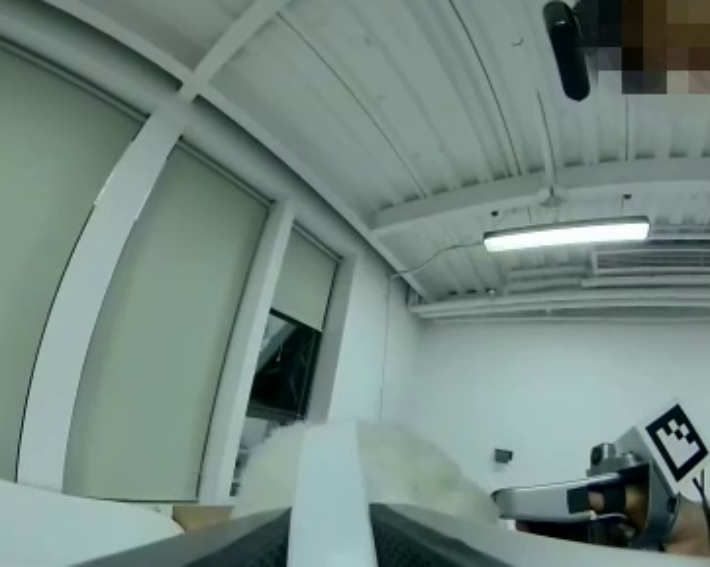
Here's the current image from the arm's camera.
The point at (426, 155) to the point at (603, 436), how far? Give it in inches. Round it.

approximately 111 in

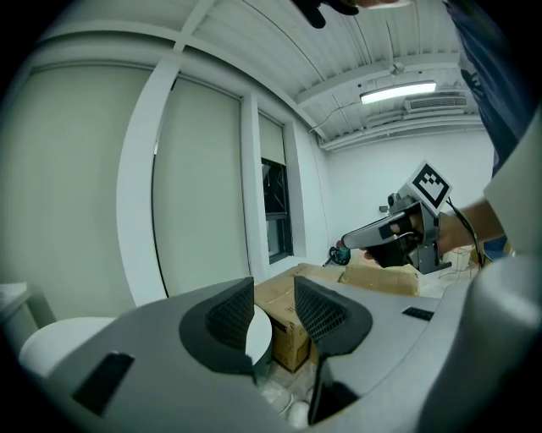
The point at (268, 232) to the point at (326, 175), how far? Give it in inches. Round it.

approximately 71 in

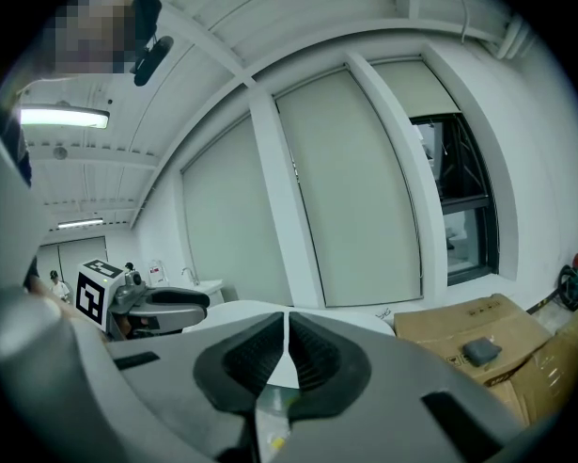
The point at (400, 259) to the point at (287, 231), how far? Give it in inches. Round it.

approximately 33 in

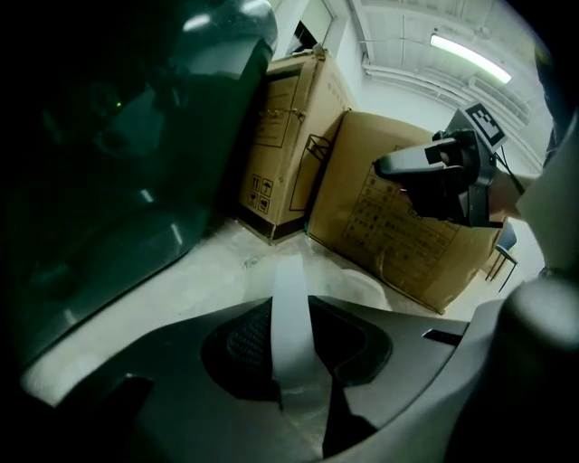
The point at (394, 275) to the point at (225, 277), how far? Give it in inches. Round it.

approximately 18 in

